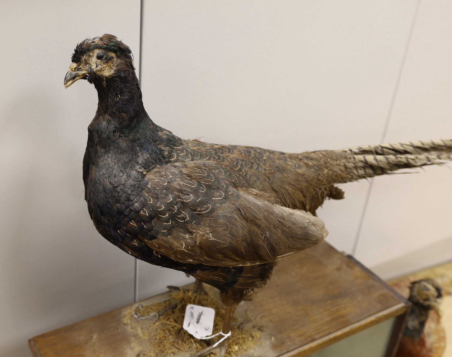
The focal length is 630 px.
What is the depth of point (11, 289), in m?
0.728
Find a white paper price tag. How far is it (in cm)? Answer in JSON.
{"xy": [199, 321], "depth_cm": 71.5}
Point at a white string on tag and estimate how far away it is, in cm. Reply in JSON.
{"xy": [215, 336], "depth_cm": 70.3}
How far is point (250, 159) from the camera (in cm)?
66.6
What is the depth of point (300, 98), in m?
0.813
